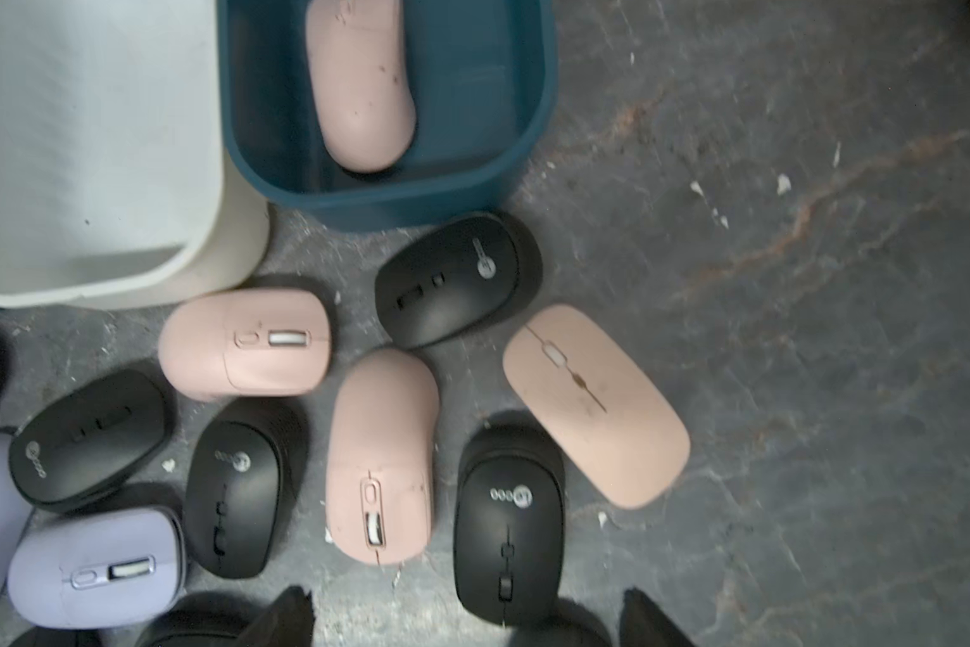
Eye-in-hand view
How far should the pink mouse located at x=240, y=341 move left/right, up/down and forward/back, in the camera's frame, to reach where the black mouse located at x=464, y=275 is?
Answer:
right: 12 cm, up: 3 cm, back: 0 cm
Is the black mouse located at x=464, y=275 too wide for gripper fingers that max out at 4 cm?
Answer:
yes
